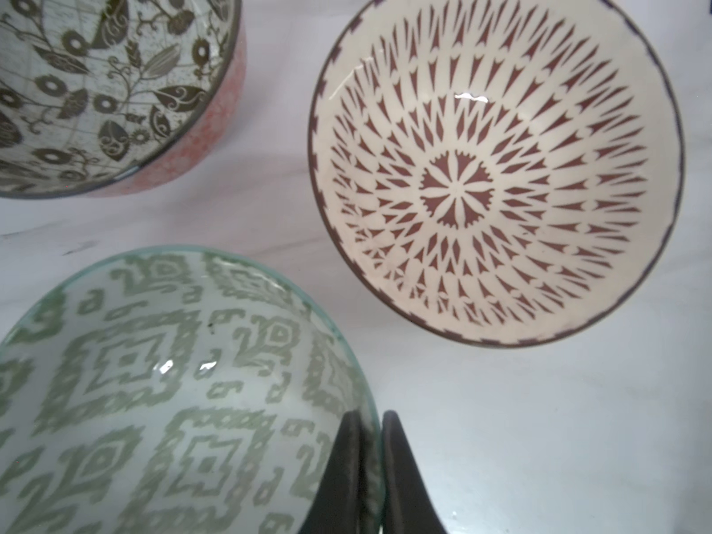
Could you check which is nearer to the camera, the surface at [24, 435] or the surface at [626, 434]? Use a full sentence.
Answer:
Of the surface at [24, 435] and the surface at [626, 434], the one in front from the camera's view is the surface at [24, 435].
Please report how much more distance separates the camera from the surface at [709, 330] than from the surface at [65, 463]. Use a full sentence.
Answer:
The additional distance from the camera to the surface at [709, 330], beyond the surface at [65, 463], is 27 millimetres.
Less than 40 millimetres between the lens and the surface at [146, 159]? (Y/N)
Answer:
N
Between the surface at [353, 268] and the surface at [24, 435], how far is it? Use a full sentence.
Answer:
A string stretched from the surface at [24, 435] to the surface at [353, 268] would measure 120 millimetres.
